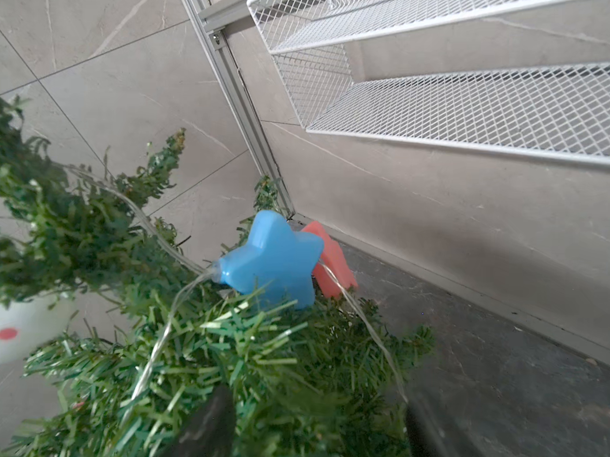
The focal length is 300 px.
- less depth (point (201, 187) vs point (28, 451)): point (28, 451)
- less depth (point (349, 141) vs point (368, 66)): point (368, 66)
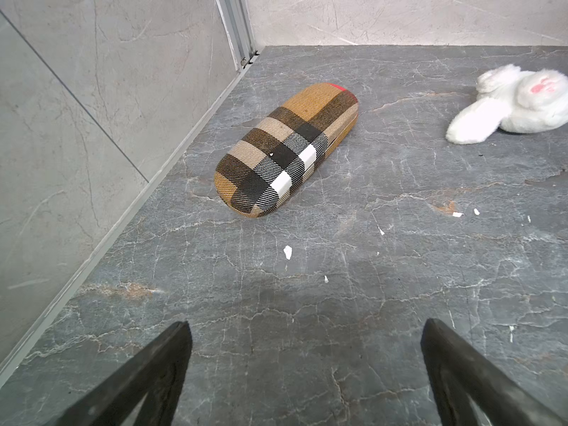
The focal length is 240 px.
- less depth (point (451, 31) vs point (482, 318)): point (482, 318)
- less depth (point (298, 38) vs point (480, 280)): point (480, 280)
